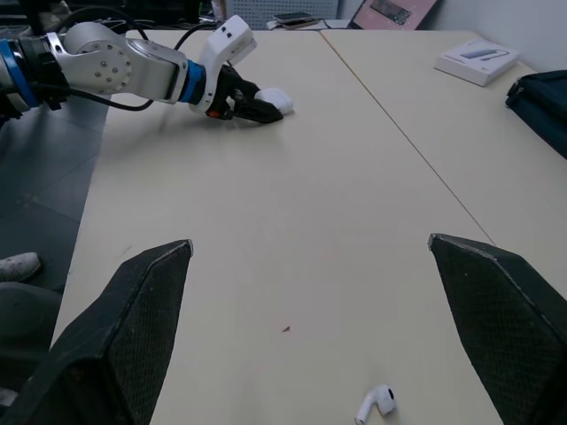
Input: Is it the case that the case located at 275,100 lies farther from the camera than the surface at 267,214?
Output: Yep.
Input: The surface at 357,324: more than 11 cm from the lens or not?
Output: Yep.
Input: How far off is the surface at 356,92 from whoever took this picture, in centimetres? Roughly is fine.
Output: 57 cm.
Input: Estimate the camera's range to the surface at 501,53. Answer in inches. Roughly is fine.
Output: 27 in.
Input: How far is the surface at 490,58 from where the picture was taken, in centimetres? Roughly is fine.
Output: 67 cm.
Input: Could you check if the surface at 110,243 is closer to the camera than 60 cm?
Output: Yep.
